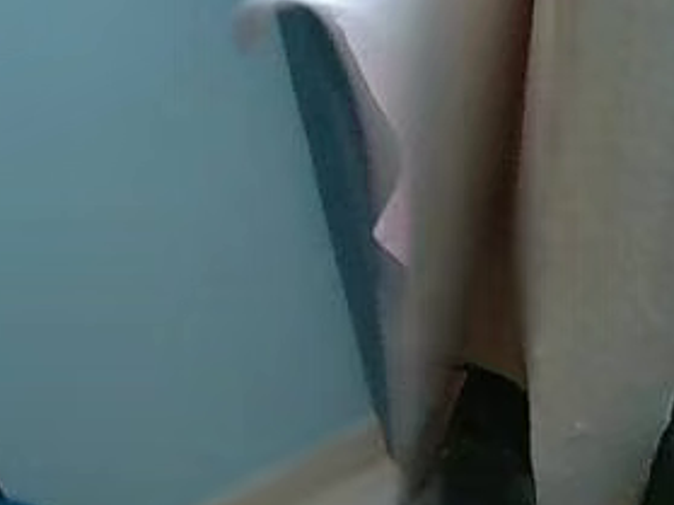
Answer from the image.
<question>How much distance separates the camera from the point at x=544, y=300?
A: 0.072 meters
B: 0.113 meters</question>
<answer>A: 0.072 meters</answer>
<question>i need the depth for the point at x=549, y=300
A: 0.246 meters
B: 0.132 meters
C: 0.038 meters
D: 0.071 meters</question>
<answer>D: 0.071 meters</answer>
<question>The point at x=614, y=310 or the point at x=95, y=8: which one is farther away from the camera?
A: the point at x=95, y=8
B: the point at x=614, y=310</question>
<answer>A: the point at x=95, y=8</answer>
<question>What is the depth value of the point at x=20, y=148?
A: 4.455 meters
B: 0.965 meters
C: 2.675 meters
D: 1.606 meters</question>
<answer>B: 0.965 meters</answer>
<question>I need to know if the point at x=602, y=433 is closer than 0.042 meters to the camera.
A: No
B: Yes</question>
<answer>A: No</answer>
